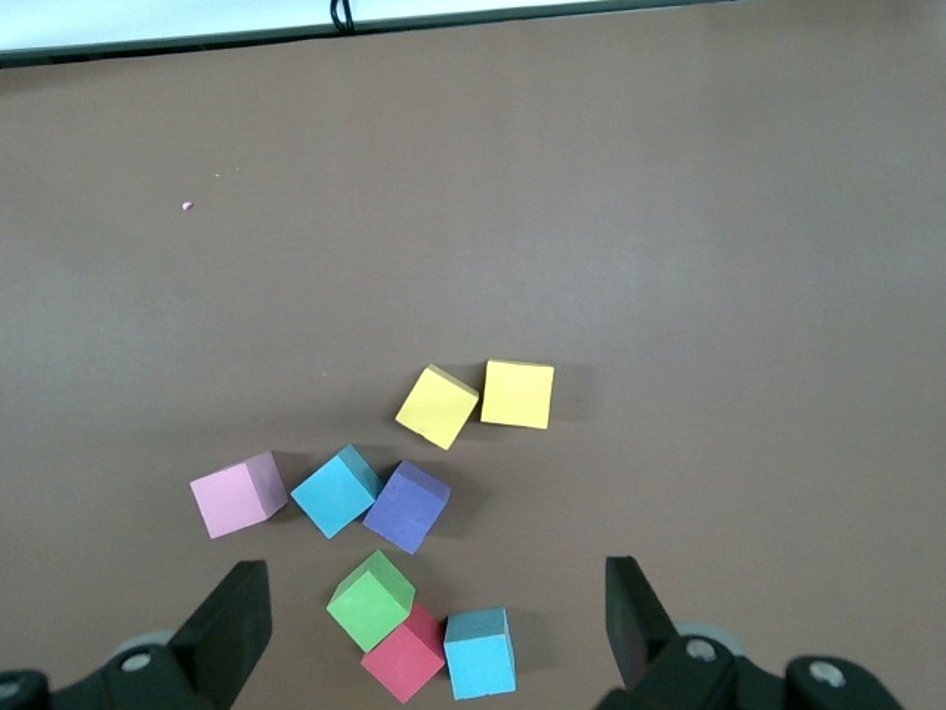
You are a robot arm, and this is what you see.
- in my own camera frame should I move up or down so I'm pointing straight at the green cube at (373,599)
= down
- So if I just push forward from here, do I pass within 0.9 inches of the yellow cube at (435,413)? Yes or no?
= No
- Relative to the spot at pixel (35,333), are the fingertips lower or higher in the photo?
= Lower
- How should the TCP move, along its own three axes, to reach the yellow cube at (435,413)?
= 1.0 inches to the left, 1.5 inches down, 15.0 inches forward
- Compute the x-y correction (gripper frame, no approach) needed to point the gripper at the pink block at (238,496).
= 8.4 inches to the left, 4.6 inches down
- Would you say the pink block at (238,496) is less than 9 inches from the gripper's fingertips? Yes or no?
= No
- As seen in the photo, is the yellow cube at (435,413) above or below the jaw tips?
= Above
